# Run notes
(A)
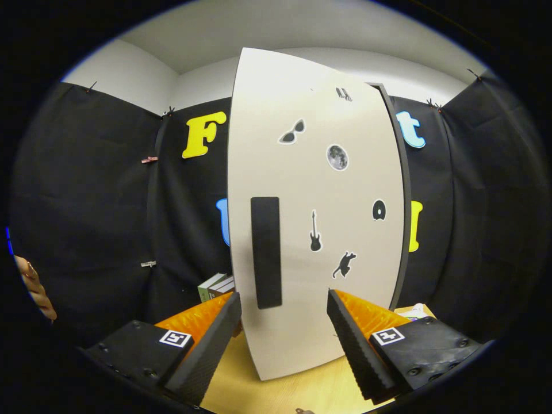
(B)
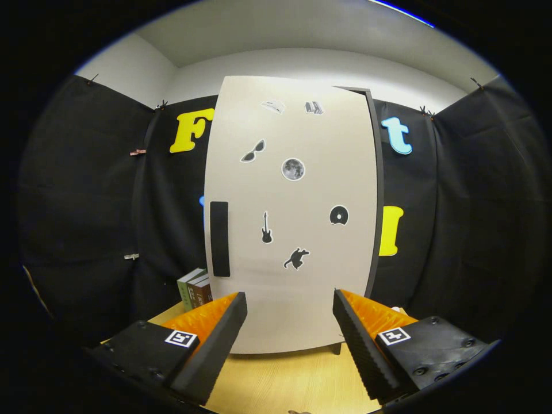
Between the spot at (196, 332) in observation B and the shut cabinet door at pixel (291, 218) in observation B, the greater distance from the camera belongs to the shut cabinet door at pixel (291, 218) in observation B.
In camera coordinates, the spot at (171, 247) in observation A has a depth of 0.977 m.
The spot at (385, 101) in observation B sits 0.858 m from the camera.
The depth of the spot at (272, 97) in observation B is 0.335 m.
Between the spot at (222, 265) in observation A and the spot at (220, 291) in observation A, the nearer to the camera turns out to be the spot at (220, 291) in observation A.
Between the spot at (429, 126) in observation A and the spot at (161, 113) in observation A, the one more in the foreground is the spot at (429, 126) in observation A.
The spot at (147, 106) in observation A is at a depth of 0.887 m.
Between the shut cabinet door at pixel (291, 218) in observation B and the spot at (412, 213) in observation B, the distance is 0.901 m.
